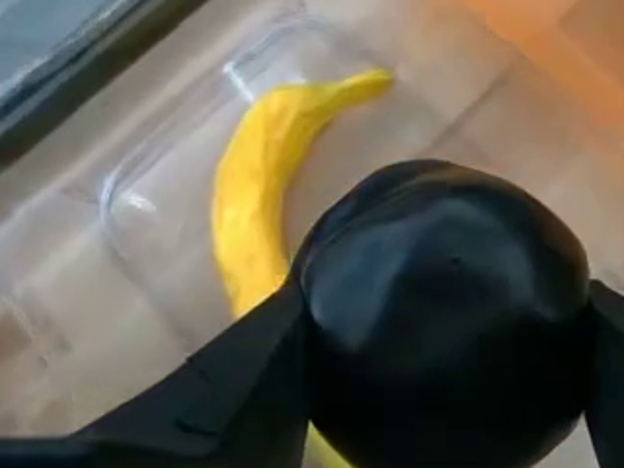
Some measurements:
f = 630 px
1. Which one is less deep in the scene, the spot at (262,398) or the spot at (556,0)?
The spot at (262,398)
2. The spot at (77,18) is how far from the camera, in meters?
About 0.305 meters
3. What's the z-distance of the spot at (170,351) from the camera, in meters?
About 0.281 meters
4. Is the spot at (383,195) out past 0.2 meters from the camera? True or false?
False
